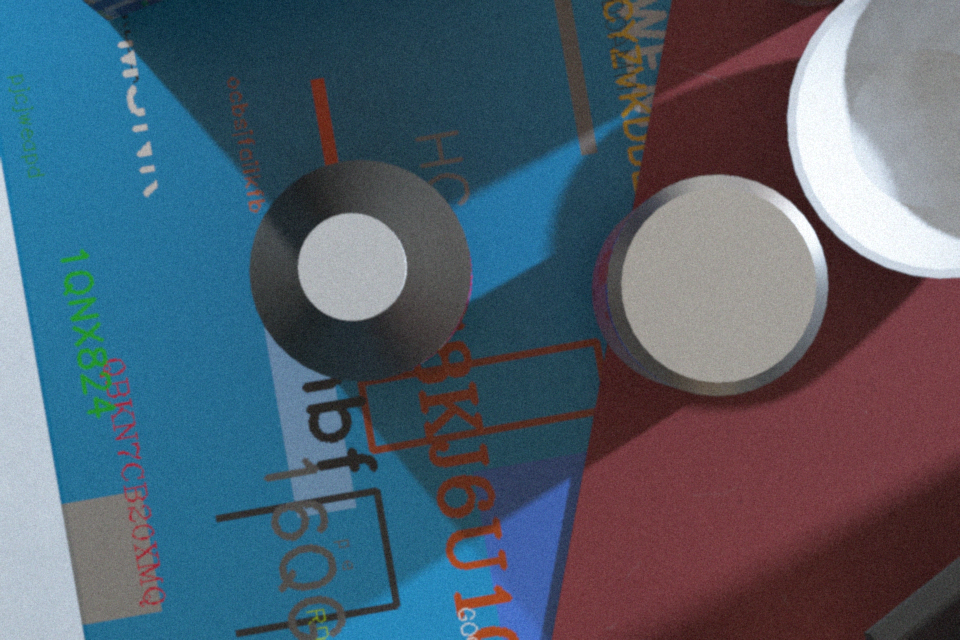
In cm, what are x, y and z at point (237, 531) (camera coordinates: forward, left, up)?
(94.5, 8.3, -7.2)

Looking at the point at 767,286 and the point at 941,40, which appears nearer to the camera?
the point at 767,286

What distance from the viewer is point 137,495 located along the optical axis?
0.945 metres

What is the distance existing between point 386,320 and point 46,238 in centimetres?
19.4

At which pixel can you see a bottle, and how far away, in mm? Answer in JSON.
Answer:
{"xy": [360, 271], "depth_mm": 771}

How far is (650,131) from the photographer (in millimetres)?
943

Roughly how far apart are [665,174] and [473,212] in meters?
0.067

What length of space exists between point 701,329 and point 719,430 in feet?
0.420

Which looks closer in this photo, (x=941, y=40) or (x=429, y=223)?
(x=429, y=223)

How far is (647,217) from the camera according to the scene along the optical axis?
0.822m

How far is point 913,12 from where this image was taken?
0.929 m

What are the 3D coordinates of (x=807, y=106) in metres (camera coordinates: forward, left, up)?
(0.921, -0.109, 0.071)

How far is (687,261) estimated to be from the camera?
82.1 cm

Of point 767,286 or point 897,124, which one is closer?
point 767,286

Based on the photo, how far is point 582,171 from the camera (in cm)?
94.6

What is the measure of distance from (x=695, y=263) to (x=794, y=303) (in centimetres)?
3.2

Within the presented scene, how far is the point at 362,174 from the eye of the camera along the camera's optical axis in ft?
2.676

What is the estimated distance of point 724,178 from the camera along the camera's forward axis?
82.4cm
